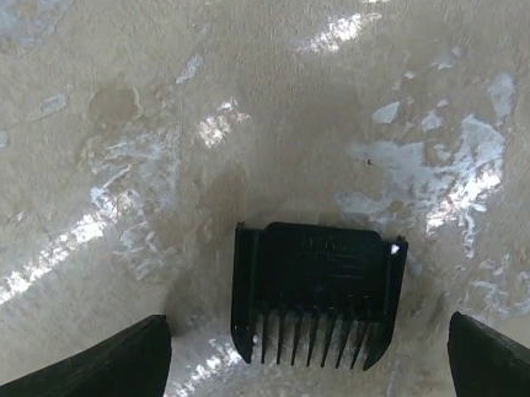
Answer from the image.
Can you estimate how wide the black guide comb near column 321, row 285 actually is? 50 mm
Let me know the depth of the black guide comb near column 321, row 285. 143 mm
